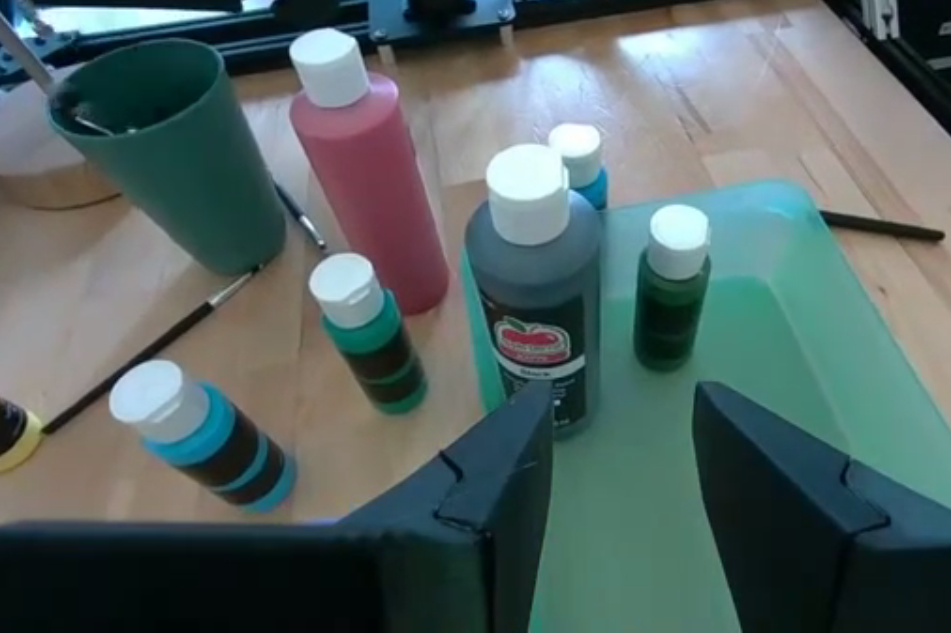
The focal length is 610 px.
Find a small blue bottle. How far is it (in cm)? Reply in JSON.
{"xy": [198, 432], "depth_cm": 24.3}
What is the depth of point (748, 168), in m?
0.432
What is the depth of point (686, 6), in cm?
56.5
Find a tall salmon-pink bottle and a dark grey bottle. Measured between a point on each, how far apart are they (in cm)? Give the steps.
Tall salmon-pink bottle: at (348, 124), depth ≈ 26.3 cm
Dark grey bottle: at (532, 235), depth ≈ 20.4 cm
Offset in the image plane ≈ 9.9 cm
Depth offset = 26.3 - 20.4 = 5.9 cm
Distance = √(offset in the image plane² + depth offset²) = √(9.9² + 5.9²) = 11.5 cm
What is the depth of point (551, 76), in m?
0.509
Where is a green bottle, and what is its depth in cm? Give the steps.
Position in the image: (675, 260)
Edge pixels: (637, 285), (706, 291)
Apparent span = √((706 - 637)² + (291 - 285)²) = 69 px
Physical span ≈ 3.2 cm
Depth = focal length × physical span / apparent span = 610 × 3.2 / 69 = 28.3 cm
